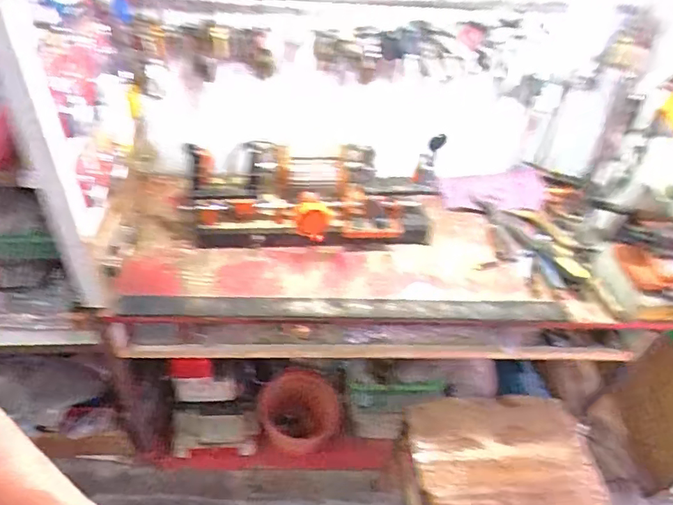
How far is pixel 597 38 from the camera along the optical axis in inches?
38.18

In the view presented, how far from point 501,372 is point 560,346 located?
1.327 ft

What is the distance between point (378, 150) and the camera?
1214 mm

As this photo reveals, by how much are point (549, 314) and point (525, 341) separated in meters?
0.14

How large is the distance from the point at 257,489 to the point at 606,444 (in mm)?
973

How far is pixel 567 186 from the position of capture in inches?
50.31

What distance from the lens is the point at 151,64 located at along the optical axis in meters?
0.92

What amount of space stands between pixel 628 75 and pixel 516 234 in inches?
17.29

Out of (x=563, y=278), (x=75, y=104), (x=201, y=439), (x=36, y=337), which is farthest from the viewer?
(x=201, y=439)

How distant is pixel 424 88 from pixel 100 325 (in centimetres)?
78.0

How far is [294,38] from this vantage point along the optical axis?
3.372 feet

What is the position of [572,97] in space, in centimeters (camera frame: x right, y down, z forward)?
(52.7, -34.7, 117.6)

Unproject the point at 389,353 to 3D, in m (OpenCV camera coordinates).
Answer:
(0.106, 0.205, 1.034)

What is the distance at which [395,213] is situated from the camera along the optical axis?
3.359ft

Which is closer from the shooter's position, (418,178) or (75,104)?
(75,104)

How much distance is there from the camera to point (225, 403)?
4.056 feet

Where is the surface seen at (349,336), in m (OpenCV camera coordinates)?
(0.024, 0.168, 1.010)

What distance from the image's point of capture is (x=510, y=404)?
1.13 meters

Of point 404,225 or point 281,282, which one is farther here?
point 404,225

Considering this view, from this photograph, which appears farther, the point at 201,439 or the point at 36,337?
the point at 201,439

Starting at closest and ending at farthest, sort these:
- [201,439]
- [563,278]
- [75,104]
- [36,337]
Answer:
[75,104] < [36,337] < [563,278] < [201,439]

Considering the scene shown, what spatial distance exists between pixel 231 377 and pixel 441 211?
607mm

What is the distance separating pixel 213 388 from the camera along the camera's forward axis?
44.72 inches
